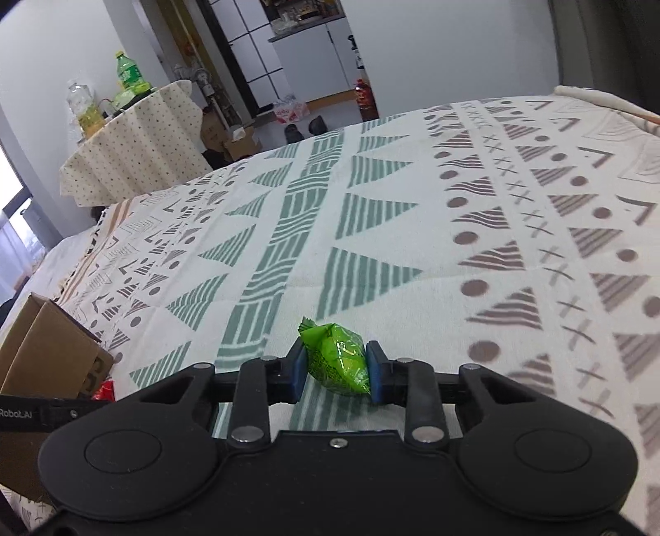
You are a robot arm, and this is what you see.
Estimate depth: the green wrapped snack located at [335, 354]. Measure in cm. 12.7 centimeters
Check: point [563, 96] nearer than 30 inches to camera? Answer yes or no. yes
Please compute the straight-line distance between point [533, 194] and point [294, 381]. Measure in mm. 244 millimeters
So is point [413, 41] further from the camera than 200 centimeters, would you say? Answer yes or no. no
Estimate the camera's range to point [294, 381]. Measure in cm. 9.6 centimeters
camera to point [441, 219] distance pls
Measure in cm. 24.1 centimeters
